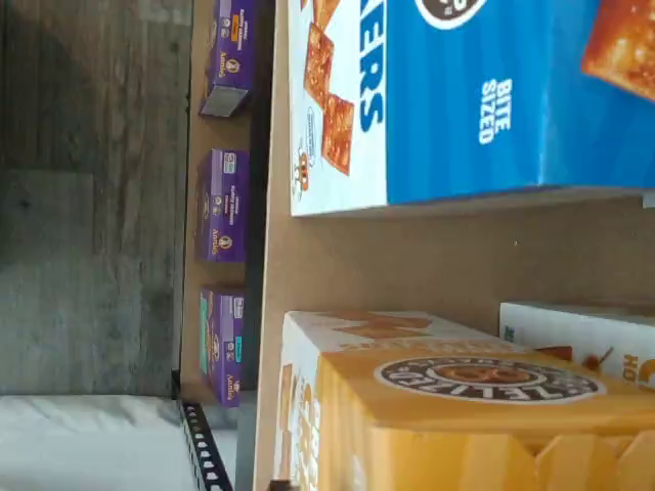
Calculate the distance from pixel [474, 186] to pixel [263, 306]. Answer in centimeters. 19.6 centimeters
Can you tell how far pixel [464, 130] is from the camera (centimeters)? 14.7 centimeters
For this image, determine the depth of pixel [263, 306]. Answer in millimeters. 320 millimeters
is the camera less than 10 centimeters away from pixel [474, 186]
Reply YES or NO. NO
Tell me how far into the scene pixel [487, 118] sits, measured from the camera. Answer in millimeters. 138 millimeters
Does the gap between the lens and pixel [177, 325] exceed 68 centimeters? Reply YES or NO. YES
